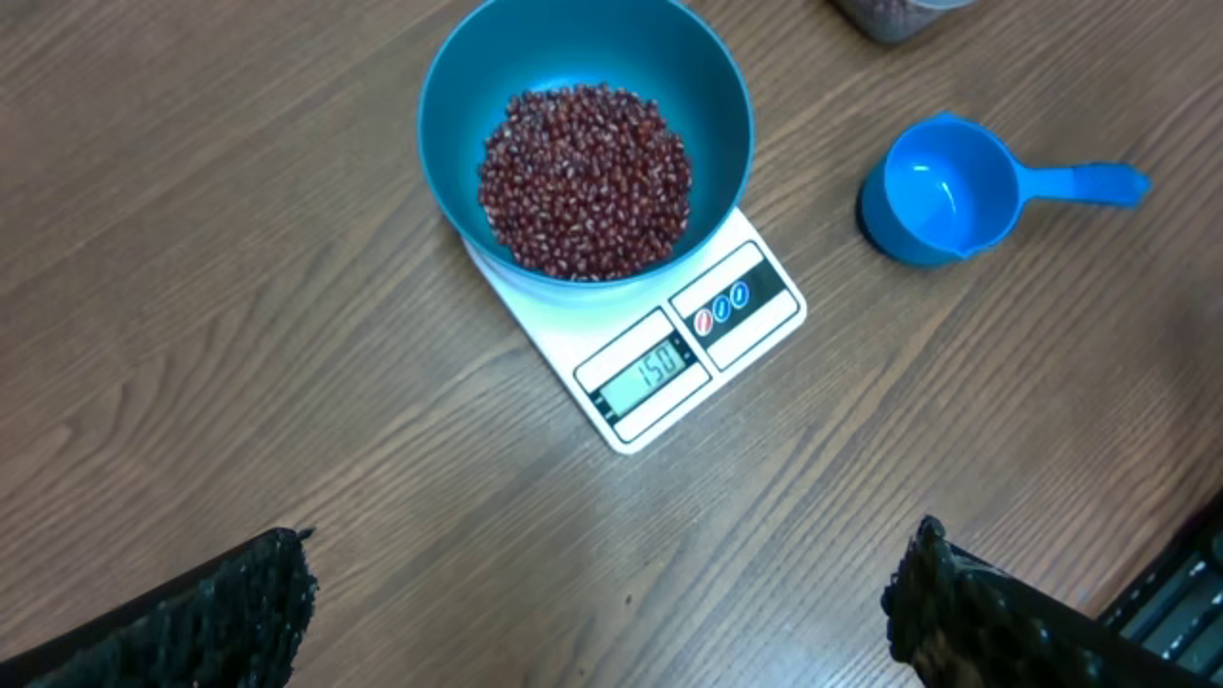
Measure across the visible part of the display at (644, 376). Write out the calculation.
Actual span ≈ 5.3 cm
Edge pixels: (608, 404), (678, 351)
Span in the image = √((678 − 608)² + (404 − 351)²) = 88 px
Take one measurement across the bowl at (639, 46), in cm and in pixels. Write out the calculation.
Actual span ≈ 16.7 cm
Edge pixels: (419, 144), (753, 144)
Span in the image = 753 − 419 = 334 px
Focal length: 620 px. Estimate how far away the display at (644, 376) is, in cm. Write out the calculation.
Depth = focal length × actual span / span in the image = 620 × 5.3 / 88 = 37.3 cm
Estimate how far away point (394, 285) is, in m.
0.39
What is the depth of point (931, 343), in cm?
40.8
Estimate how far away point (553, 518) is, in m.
0.37
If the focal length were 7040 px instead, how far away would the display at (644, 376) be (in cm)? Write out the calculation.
Depth = focal length × actual span / span in the image = 7040 × 5.3 / 88 = 424.0 cm
